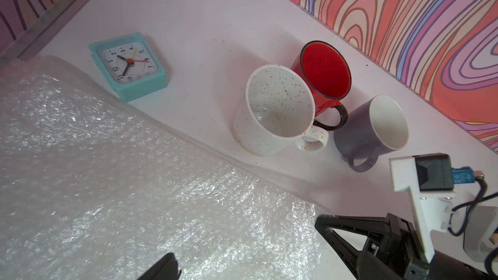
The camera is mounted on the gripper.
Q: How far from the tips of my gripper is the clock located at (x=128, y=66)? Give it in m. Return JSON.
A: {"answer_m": 0.262}
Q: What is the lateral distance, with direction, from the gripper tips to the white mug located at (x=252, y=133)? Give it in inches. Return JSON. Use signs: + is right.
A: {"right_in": -0.6}
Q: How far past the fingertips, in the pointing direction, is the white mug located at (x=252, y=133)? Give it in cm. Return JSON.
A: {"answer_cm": 13.7}
